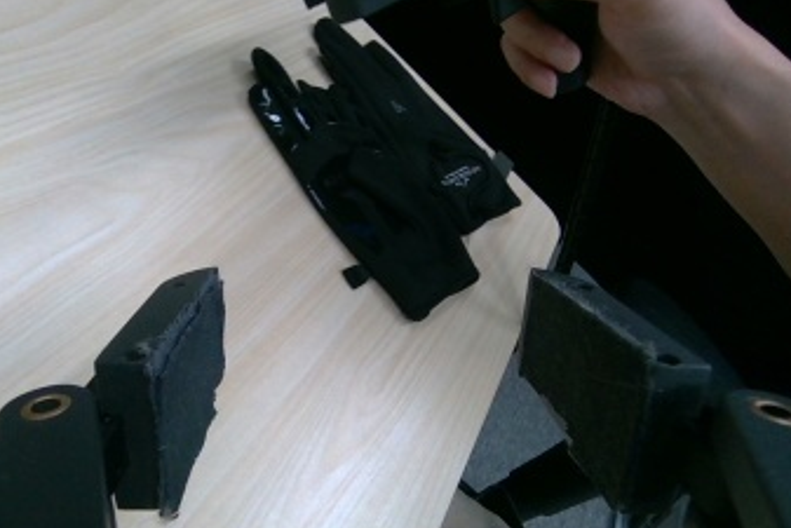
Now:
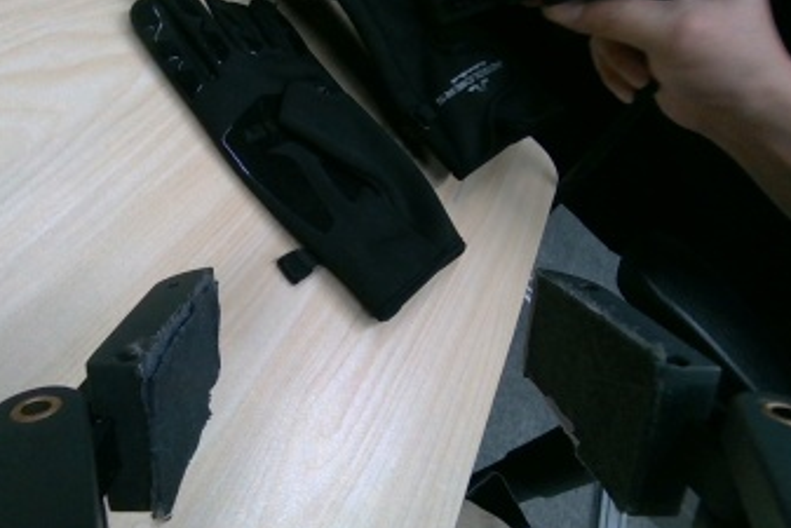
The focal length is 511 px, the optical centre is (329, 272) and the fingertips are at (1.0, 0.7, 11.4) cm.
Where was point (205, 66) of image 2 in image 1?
[298, 132]
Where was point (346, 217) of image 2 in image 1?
[392, 245]
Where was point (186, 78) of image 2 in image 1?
[284, 140]
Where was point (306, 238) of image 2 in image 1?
[363, 257]
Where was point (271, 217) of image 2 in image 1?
[339, 240]
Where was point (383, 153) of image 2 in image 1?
[419, 202]
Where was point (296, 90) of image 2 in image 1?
[359, 152]
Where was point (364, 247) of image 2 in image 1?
[405, 267]
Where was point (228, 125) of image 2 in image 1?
[312, 174]
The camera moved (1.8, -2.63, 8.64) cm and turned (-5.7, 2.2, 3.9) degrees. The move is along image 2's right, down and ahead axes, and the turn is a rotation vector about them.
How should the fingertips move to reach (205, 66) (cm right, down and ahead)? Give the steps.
Match in image 1: (298, 132)
Lens distortion: small
Without the rotation = (298, 132) rotated by (5.7, -2.2, -3.9) degrees = (265, 78)
Parallax in x = 265 − 205 = 60 px
Pixels from centre = 265 − 329 = -64 px
Depth = (focal length × move right − pixels from centre × move ahead) ÷ parallax = (511 × 1.8 − (-64) × 8.64) ÷ 60 = (919.8 − (-552.96)) ÷ 60 = 1472.76 ÷ 60 = 24.5 cm
Right of the camera = (x − centre x) × depth ÷ focal length = (205 − 329) × 24.5 ÷ 511 = -5.9 cm
Down from the camera = (y − centre y) × depth ÷ focal length = (66 − 272) × 24.5 ÷ 511 = -9.9 cm
Offset = (right, down, depth) − fingertips = (-5.9, -9.9, 24.5) − (1.0, 0.7, 11.4) = (-6.9, -10.6, 13.1) cm
Between the fingers? no
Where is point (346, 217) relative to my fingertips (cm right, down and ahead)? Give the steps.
Match in image 1: (392, 245)
Lens distortion: small
Without the rotation = (392, 245) rotated by (5.7, -2.2, -3.9) degrees = (369, 190)
Parallax in y = 190 − 217 = -27 px
Pixels from centre = 190 − 272 = -82 px
Depth = (focal length × move down − pixels from centre × move ahead) ÷ parallax = (511 × (-2.63) − (-82) × 8.64) ÷ (-27) = (-1343.93 − (-708.48)) ÷ (-27) = -635.45 ÷ (-27) = 23.5 cm
Right of the camera = (x − centre x) × depth ÷ focal length = (346 − 329) × 23.5 ÷ 511 = 0.8 cm
Down from the camera = (y − centre y) × depth ÷ focal length = (217 − 272) × 23.5 ÷ 511 = -2.5 cm
Offset = (right, down, depth) − fingertips = (0.8, -2.5, 23.5) − (1.0, 0.7, 11.4) = (-0.2, -3.2, 12.1) cm
Between the fingers? no
